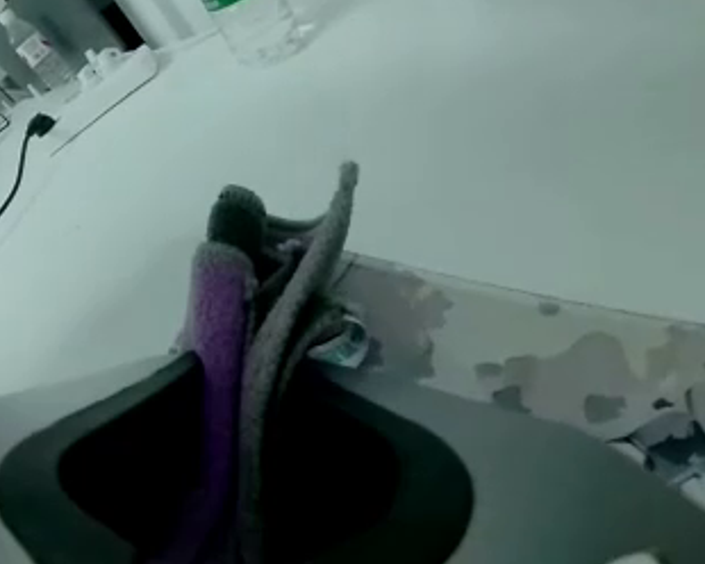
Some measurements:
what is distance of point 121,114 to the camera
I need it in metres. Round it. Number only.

0.31

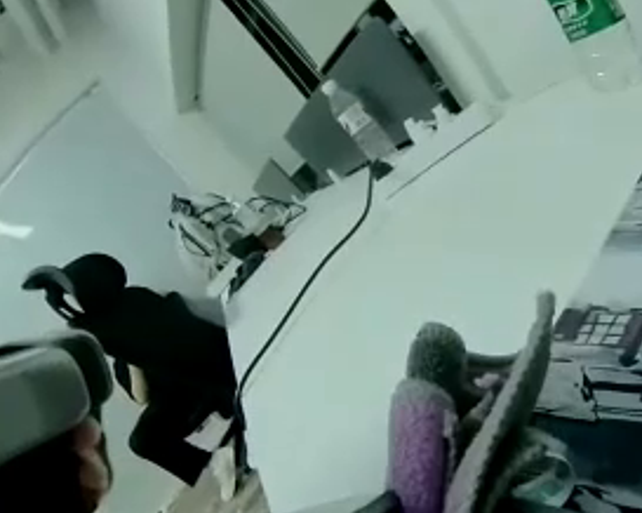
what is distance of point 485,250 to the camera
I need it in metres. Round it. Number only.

0.23

